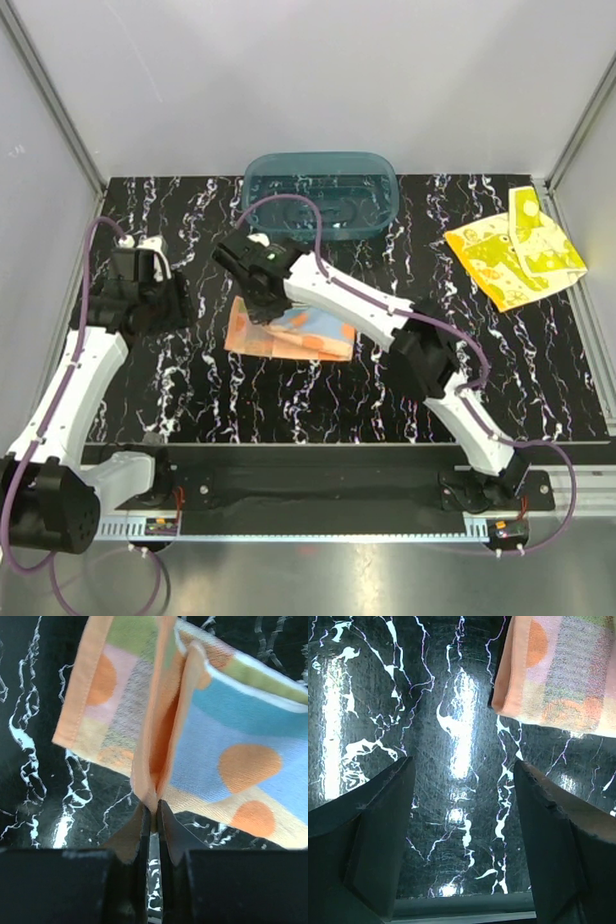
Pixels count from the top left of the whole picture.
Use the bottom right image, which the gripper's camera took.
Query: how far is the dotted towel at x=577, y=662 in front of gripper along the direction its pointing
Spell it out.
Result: fifteen centimetres
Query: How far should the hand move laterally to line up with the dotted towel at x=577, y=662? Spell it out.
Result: right: ten centimetres
